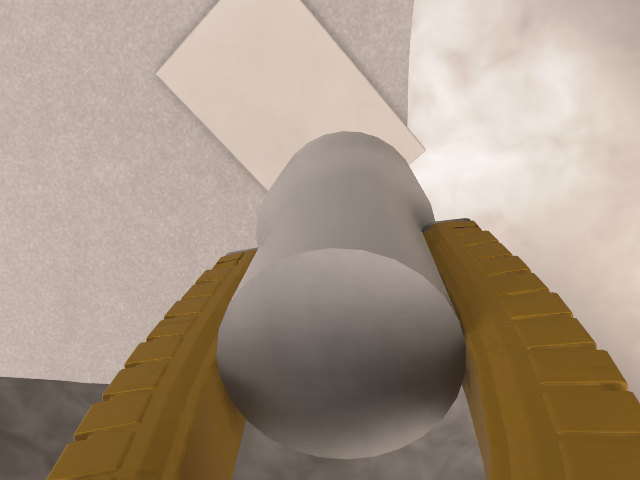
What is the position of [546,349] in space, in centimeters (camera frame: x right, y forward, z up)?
(4.2, 8.5, -2.0)

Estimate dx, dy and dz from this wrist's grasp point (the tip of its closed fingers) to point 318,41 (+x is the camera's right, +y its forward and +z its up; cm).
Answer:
(-1.2, 22.8, 18.6)

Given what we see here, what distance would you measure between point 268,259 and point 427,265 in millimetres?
37

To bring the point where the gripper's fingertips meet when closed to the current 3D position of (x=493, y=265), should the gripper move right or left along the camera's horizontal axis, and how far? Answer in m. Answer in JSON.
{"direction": "right", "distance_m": 0.035}

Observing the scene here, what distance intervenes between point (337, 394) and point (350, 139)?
0.393 ft

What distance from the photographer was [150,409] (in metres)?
0.089

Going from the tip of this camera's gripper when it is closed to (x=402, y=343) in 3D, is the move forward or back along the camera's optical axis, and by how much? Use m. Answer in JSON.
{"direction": "back", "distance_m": 0.073}

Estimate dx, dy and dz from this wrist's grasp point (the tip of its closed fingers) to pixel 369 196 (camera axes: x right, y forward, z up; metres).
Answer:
(0.004, -0.034, 0.026)

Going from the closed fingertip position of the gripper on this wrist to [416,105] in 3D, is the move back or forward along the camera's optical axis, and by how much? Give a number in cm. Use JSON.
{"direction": "forward", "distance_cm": 24.7}

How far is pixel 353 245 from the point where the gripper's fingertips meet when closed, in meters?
0.074

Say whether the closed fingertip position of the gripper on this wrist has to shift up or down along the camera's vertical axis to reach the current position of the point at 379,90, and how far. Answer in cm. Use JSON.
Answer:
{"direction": "up", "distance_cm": 14.8}

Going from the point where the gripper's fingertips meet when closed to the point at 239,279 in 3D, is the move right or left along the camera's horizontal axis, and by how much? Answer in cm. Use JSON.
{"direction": "left", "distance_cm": 3.6}

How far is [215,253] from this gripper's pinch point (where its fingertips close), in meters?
0.335

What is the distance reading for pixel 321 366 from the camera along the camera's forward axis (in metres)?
0.093

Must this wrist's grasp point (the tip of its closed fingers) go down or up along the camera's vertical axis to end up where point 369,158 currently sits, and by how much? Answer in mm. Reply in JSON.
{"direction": "up", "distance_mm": 42}

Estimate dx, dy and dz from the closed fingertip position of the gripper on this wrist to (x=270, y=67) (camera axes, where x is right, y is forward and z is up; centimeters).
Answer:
(-5.5, 23.9, 16.7)

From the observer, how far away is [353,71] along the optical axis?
40.2cm

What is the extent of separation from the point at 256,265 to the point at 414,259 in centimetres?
3.5

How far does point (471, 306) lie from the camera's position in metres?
0.107

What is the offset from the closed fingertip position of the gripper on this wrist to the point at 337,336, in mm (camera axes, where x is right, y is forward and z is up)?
(-7, -75, -7)
